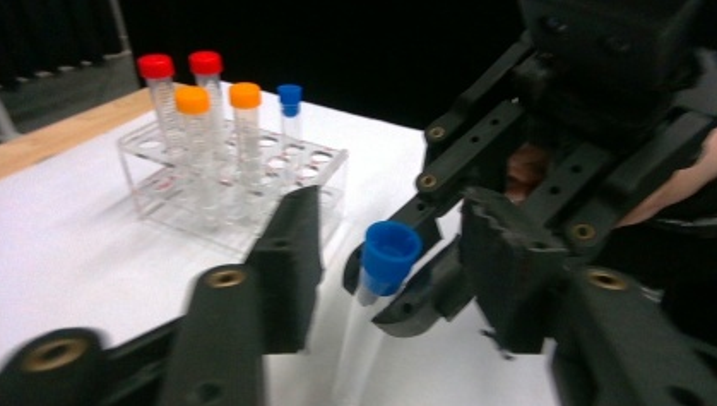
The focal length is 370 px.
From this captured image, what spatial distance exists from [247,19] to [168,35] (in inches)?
13.97

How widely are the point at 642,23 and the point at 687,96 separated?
0.037 metres

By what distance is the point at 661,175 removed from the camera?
11.5 centimetres

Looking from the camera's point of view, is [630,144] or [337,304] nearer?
[630,144]

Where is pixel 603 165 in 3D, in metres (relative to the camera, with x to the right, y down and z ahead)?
(0.078, -0.012, 0.118)

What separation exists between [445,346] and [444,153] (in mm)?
157

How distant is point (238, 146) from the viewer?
10.77 inches

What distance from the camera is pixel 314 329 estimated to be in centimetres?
24.9

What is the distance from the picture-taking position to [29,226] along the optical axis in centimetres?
29.2

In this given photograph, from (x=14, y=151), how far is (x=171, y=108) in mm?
262

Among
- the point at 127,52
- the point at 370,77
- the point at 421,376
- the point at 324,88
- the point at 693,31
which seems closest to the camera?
the point at 693,31

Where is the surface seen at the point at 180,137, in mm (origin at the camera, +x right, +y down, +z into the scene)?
(-141, -52, 293)

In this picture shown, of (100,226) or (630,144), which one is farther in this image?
(100,226)

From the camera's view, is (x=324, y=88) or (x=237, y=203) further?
(x=324, y=88)

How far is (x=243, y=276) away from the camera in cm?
7.2

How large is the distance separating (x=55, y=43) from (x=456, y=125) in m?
2.522

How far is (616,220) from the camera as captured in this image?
0.111 m

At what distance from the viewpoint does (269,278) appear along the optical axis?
7.7 cm

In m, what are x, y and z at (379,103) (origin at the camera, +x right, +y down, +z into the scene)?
(0.057, -0.275, 1.031)

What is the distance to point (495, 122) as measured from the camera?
14.5 centimetres

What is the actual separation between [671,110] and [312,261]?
124mm

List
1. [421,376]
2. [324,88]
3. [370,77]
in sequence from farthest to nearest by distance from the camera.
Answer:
[324,88]
[370,77]
[421,376]

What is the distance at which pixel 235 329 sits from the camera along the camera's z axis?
0.194 ft
